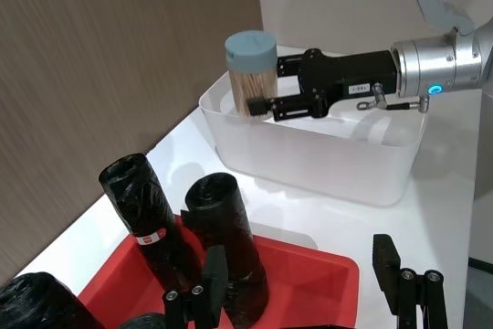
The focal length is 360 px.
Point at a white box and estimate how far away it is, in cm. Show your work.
Pixel: (352, 154)
Endpoints: (203, 112), (413, 160)
Apparent size = sqrt((413 - 203)^2 + (160 - 112)^2) = 215 px
Actual size ≈ 27.3 cm
Depth = focal length * actual size / apparent size = 360 * 27.3 / 215 = 45.7 cm
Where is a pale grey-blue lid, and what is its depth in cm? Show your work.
Pixel: (251, 49)
Endpoints: (226, 53), (276, 50)
Apparent size = sqrt((276 - 226)^2 + (53 - 50)^2) = 50 px
Actual size ≈ 4.8 cm
Depth = focal length * actual size / apparent size = 360 * 4.8 / 50 = 34.6 cm
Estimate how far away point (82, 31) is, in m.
0.46
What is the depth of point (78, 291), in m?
0.43
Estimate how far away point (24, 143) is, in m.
0.42
